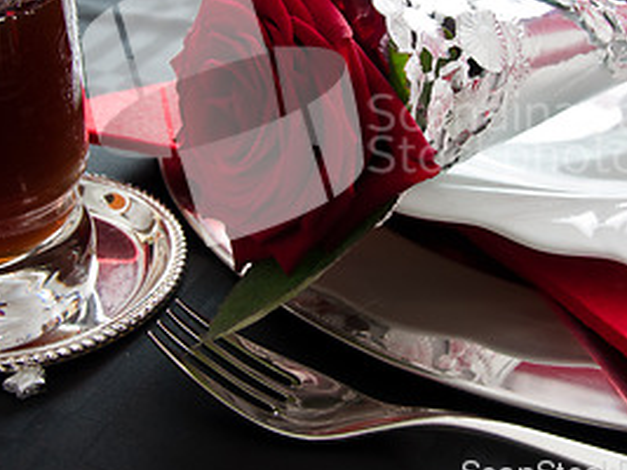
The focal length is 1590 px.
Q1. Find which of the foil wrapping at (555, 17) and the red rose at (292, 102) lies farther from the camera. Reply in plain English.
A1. My answer is the foil wrapping.

